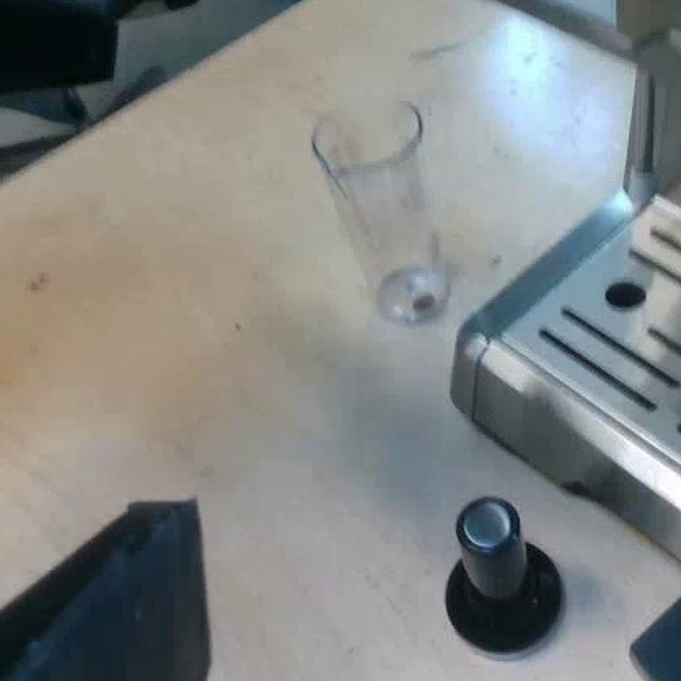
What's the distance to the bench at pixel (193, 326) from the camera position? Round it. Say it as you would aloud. twenty-two inches
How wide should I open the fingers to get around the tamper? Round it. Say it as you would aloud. two inches
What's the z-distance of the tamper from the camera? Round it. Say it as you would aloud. fifteen inches
